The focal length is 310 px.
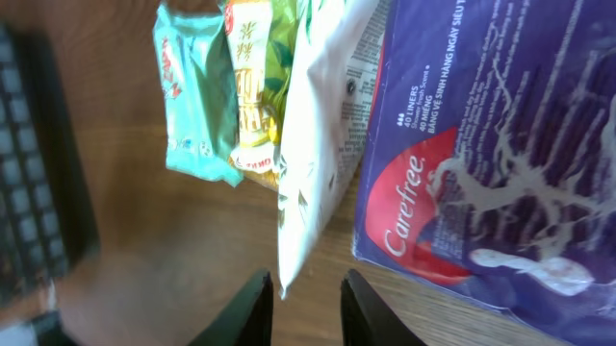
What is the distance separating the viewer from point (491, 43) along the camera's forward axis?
94 mm

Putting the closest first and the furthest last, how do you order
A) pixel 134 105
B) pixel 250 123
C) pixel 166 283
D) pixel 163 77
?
1. pixel 250 123
2. pixel 163 77
3. pixel 134 105
4. pixel 166 283

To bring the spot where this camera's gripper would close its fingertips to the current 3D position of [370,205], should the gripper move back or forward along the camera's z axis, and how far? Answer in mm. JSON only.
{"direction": "forward", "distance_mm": 34}

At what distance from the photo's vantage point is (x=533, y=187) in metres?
0.092

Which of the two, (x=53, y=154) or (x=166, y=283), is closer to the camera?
(x=166, y=283)

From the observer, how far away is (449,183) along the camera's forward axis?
0.106m

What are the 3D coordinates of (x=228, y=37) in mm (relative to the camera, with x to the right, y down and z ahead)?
(-41, -72, 165)

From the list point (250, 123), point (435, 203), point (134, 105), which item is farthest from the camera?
point (134, 105)

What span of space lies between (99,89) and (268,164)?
0.305 m

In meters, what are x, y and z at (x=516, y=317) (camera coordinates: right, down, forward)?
(0.073, 0.051, 0.107)

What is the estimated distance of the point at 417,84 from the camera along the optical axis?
10.9cm

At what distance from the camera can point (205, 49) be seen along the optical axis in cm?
20.2

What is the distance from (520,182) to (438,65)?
4.5 cm

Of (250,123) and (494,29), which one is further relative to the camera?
(250,123)

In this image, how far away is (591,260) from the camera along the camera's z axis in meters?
0.088

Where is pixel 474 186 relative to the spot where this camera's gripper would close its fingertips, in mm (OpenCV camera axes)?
(55, -30, 7)

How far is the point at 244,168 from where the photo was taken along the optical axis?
181mm

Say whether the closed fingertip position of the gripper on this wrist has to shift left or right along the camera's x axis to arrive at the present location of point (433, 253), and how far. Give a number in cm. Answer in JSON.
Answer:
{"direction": "right", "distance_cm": 4.8}

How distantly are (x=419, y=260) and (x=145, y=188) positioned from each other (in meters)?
0.318

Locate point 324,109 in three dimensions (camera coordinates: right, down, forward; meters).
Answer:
(0.009, -0.027, 0.136)

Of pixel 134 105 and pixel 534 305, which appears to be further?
pixel 134 105

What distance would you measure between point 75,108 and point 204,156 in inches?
11.91

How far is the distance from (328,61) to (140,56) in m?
0.250

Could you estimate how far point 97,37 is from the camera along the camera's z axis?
13.48 inches

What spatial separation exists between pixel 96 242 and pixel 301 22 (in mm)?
484

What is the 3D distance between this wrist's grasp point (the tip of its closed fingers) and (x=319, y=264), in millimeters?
135

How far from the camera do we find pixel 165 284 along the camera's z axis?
0.369 meters
